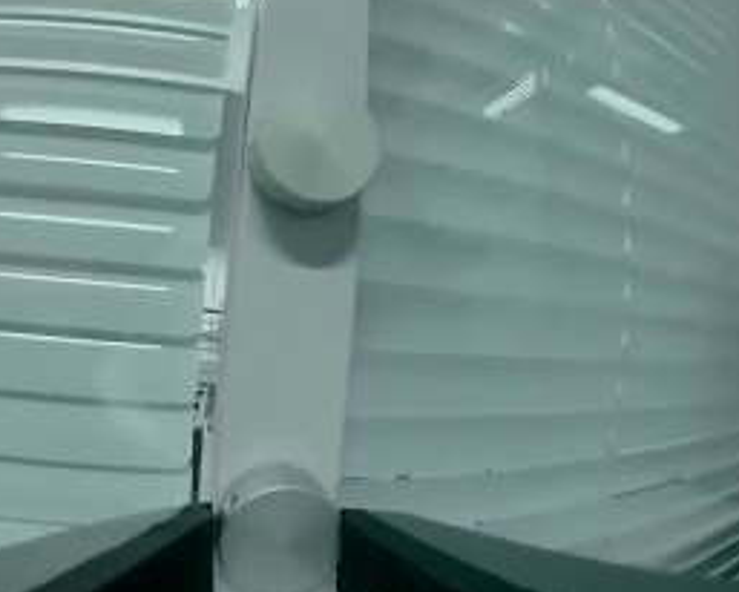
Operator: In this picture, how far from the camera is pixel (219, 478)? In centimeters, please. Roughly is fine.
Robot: About 10 cm.
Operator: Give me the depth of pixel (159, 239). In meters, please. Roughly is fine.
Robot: About 0.13 m.
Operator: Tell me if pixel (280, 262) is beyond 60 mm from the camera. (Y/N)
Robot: Y.
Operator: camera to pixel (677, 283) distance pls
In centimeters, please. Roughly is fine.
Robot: About 22 cm.
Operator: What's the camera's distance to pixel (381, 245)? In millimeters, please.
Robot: About 149 mm.
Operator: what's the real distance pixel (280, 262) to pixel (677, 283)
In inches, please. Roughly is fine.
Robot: About 8 in.
